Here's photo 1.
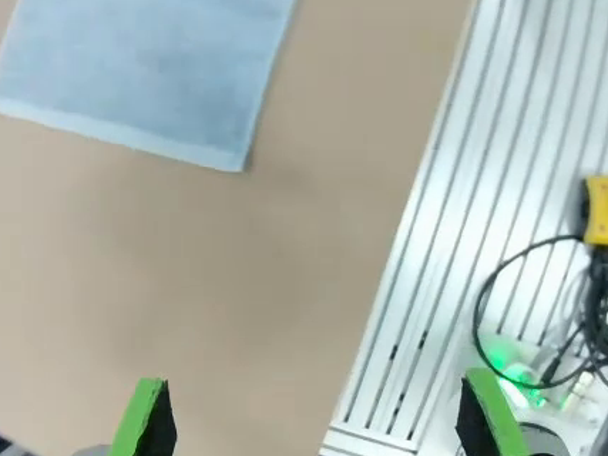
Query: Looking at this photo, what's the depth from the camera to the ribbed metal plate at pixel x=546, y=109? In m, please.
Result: 0.583
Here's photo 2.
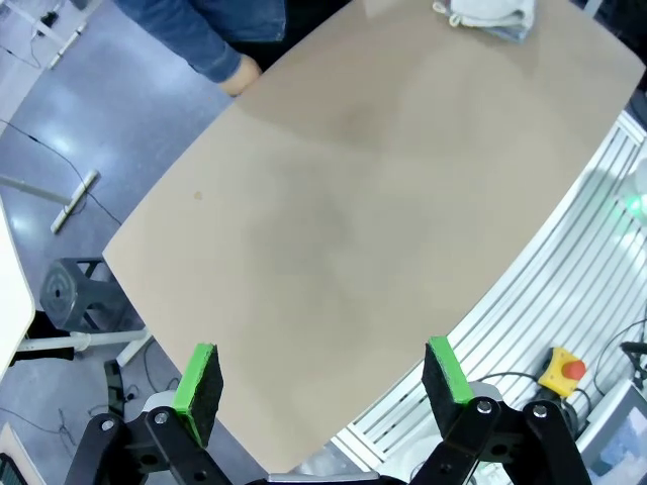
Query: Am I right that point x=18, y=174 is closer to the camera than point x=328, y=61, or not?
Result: no
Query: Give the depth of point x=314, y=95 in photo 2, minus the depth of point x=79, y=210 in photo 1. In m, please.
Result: 0.135
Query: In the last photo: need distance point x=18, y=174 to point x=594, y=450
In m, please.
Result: 3.416
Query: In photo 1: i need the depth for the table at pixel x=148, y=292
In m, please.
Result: 0.529
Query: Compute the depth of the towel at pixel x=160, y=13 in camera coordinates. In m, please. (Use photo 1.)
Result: 0.499
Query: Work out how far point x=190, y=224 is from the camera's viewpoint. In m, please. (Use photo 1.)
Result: 0.515
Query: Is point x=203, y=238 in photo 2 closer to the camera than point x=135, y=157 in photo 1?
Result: no
